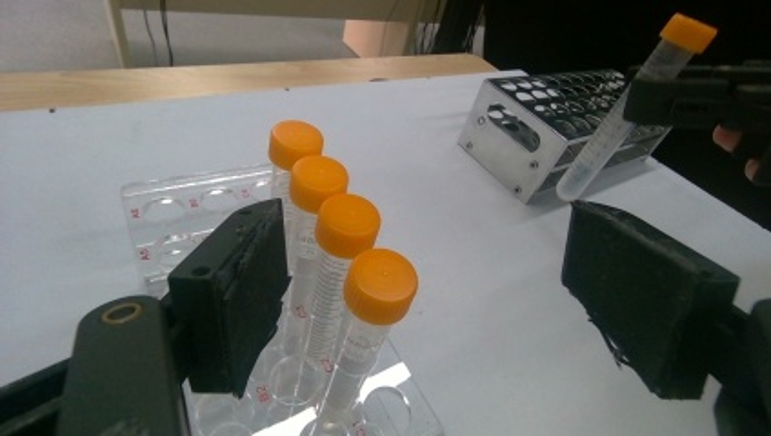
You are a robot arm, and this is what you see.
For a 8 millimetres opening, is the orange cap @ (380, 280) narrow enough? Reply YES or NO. NO
